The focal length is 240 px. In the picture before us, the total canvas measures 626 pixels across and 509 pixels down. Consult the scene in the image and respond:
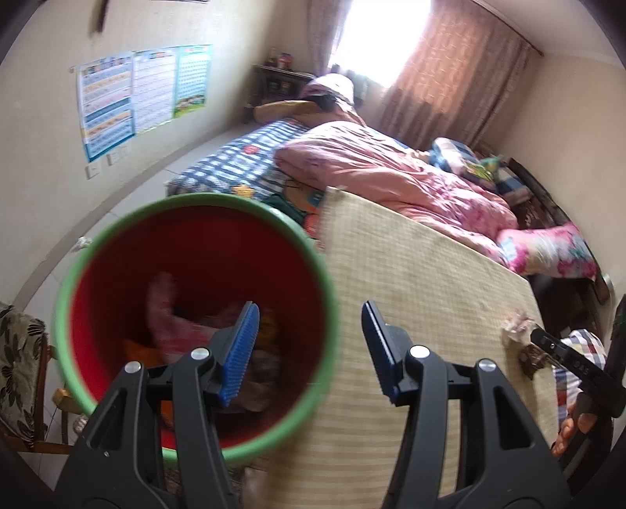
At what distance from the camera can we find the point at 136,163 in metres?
1.28

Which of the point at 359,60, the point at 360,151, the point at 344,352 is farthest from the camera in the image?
the point at 359,60

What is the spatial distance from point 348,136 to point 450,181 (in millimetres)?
790

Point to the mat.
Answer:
(411, 273)

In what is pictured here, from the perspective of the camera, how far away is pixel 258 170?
99.5 cm

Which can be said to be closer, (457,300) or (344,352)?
(344,352)

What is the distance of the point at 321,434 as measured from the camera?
155mm

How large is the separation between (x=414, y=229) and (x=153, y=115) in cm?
174.2

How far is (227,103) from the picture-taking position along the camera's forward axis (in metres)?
2.02

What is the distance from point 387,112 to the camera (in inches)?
92.86

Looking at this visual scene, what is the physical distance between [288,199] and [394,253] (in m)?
0.65

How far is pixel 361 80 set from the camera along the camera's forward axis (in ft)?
7.19

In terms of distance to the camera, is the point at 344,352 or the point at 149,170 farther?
the point at 149,170

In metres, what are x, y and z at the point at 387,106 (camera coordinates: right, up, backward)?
(0.853, 1.565, -2.304)

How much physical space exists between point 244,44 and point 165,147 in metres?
1.28

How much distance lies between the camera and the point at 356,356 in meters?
0.21

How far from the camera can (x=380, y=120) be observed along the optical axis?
2429mm

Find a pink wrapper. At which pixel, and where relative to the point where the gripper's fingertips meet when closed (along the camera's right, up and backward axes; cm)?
(168, 317), offset (-16.3, -4.8, -10.2)

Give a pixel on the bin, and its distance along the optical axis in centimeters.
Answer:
(117,230), 17.9 centimeters

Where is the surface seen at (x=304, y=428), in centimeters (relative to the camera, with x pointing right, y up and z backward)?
(-0.6, -15.0, -15.6)
